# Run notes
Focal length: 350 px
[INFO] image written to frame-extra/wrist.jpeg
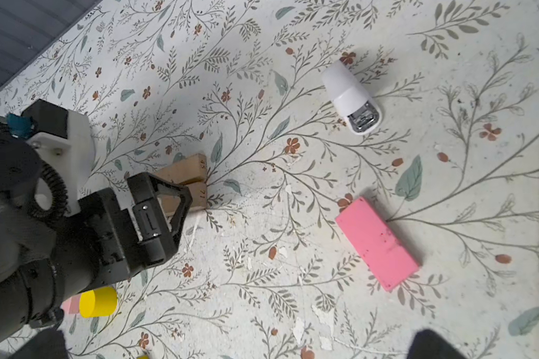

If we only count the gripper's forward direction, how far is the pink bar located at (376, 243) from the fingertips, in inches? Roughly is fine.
5
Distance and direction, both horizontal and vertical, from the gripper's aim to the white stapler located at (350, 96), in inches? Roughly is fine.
right 3 and up 0
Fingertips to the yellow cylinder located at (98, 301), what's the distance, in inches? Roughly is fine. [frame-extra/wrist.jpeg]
14
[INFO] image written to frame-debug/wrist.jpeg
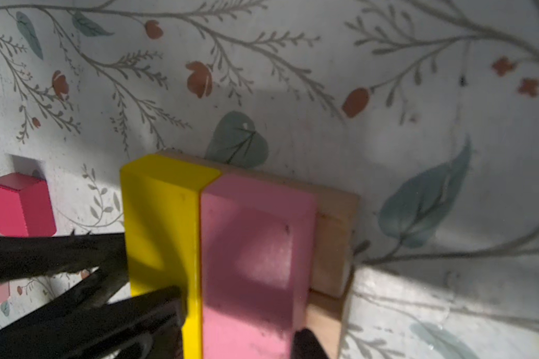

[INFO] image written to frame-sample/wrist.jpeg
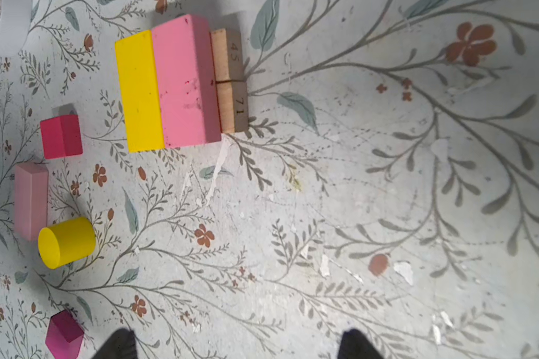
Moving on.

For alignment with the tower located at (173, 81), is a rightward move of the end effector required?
no
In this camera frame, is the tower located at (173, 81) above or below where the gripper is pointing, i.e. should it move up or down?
up
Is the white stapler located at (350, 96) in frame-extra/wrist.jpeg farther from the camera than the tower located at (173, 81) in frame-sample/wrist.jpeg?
yes
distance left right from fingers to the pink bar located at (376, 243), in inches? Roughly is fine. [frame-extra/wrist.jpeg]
right 4
